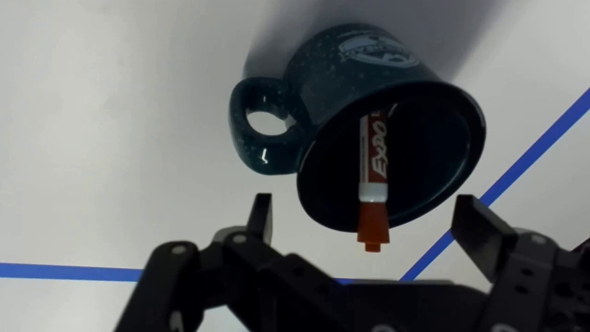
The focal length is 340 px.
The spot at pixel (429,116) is 6.4 cm above the table.
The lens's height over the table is 20.7 cm.
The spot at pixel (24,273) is 0.0 cm above the table.
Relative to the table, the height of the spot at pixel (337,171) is 6.6 cm.
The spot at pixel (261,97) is 2.4 cm above the table.
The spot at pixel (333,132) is 8.5 cm above the table.
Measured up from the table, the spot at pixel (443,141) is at 7.4 cm.
